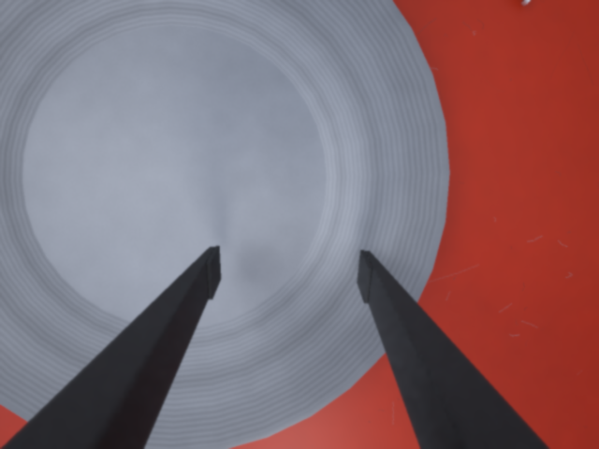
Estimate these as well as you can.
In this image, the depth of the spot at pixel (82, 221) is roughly one hundred sixty-four millimetres.
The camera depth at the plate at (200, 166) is one hundred sixty-four millimetres.
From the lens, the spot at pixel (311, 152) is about one hundred sixty-five millimetres away.
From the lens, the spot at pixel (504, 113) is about one hundred seventy millimetres away.
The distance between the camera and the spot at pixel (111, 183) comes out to one hundred sixty-four millimetres.
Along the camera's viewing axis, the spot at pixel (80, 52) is one hundred sixty-one millimetres out.
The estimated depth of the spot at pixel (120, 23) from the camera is one hundred sixty millimetres.
